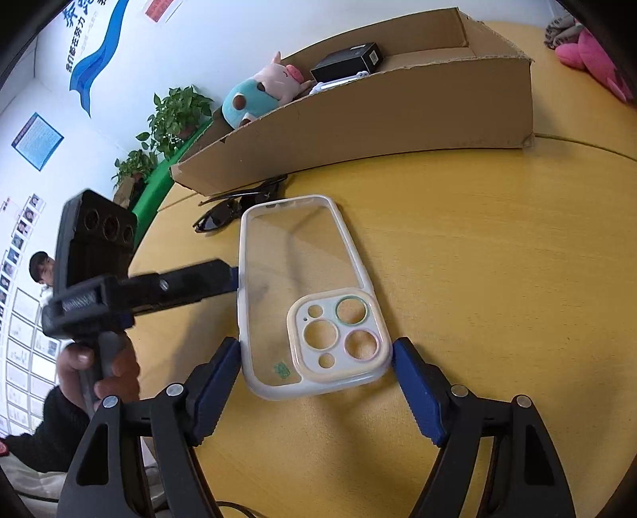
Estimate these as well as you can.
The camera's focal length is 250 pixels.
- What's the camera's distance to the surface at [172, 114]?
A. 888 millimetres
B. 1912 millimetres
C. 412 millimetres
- A. 888 millimetres
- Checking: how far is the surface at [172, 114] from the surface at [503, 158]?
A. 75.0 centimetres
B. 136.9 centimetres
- B. 136.9 centimetres
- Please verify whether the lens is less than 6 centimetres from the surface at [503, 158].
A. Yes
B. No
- B. No
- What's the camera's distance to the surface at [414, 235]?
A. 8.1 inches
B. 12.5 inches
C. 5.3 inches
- C. 5.3 inches
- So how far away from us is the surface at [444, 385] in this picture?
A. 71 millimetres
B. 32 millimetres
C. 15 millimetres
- A. 71 millimetres
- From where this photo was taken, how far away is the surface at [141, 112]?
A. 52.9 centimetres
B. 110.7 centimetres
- B. 110.7 centimetres
